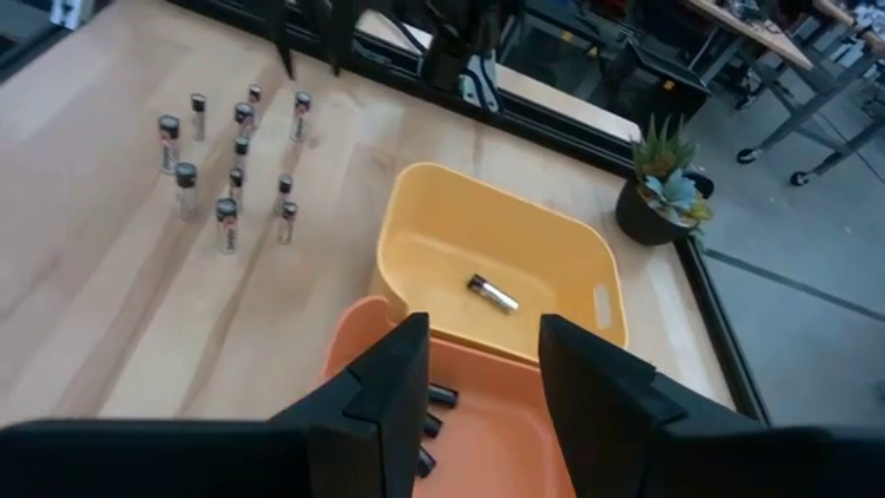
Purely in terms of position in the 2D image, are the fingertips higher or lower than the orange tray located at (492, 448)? Higher
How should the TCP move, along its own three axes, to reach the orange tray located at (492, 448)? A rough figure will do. Right 2 cm, down 19 cm and forward 16 cm
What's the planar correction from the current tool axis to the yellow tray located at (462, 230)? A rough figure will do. Right 1 cm and down 7 cm
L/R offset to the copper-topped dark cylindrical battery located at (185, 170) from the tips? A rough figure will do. Left 19 cm
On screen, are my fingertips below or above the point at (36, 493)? Above
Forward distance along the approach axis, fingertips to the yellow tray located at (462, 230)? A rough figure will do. Approx. 30 cm
